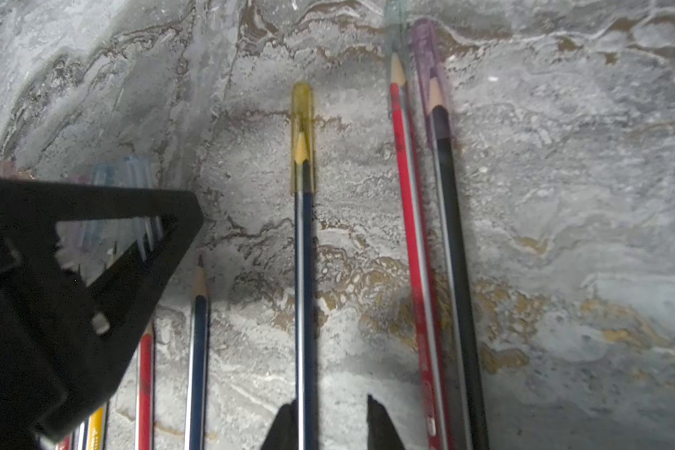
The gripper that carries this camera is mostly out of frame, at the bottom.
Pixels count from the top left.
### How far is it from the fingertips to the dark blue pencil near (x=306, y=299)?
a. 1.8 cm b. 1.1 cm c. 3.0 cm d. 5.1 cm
d

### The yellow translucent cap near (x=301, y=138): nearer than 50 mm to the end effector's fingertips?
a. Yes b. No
b

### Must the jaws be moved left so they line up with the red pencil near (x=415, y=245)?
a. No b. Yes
a

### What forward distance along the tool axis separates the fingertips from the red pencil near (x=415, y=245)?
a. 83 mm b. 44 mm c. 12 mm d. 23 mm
b

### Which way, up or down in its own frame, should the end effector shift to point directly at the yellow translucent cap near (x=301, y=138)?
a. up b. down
a

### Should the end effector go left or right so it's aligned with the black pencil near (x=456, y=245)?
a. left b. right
b

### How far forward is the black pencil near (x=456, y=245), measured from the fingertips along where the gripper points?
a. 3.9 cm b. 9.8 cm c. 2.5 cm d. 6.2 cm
a

